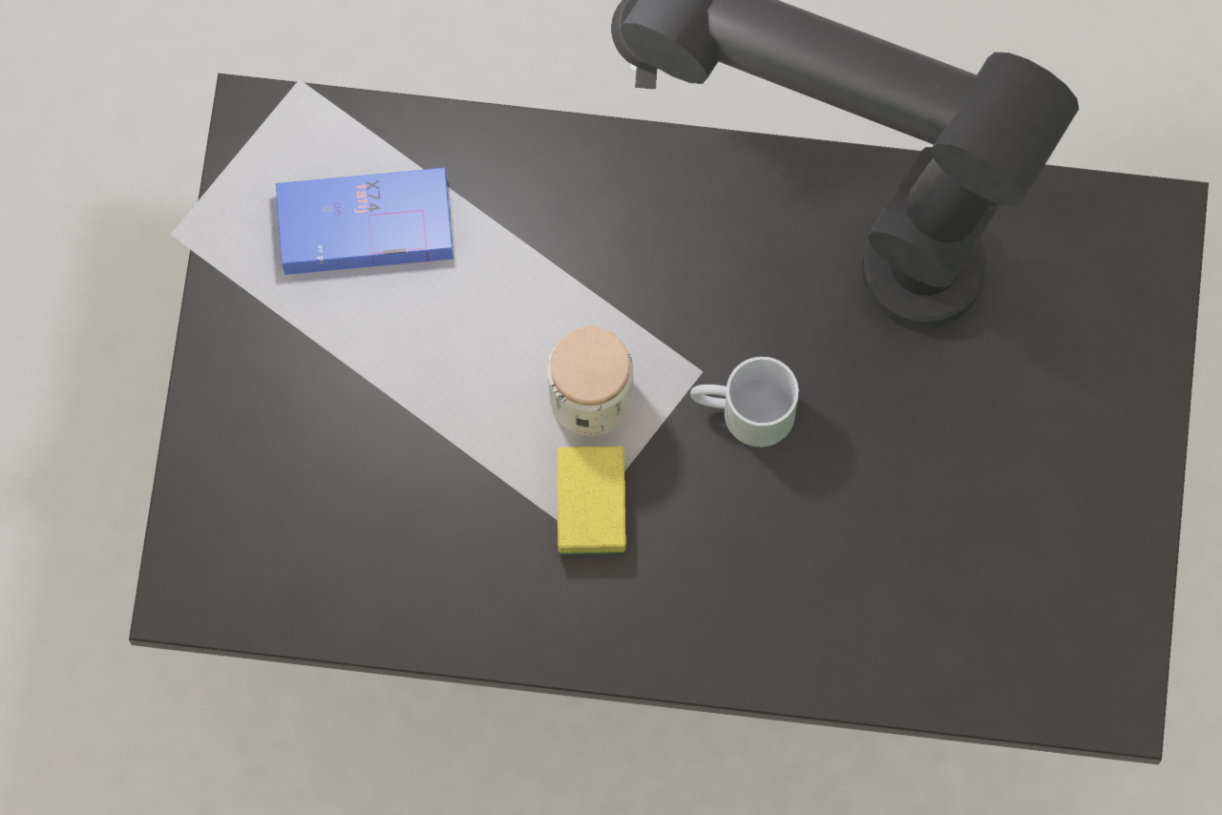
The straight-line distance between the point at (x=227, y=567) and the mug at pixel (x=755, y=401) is 2 ft.
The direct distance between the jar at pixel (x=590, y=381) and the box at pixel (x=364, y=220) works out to 1 ft.
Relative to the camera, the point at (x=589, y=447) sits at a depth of 13 ft.
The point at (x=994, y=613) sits 13 ft from the camera.
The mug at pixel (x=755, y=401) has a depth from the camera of 13 ft.
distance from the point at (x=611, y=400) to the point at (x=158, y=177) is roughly 3 ft
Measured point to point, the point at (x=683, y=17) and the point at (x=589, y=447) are 2 ft apart.
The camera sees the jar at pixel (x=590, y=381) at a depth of 13 ft.
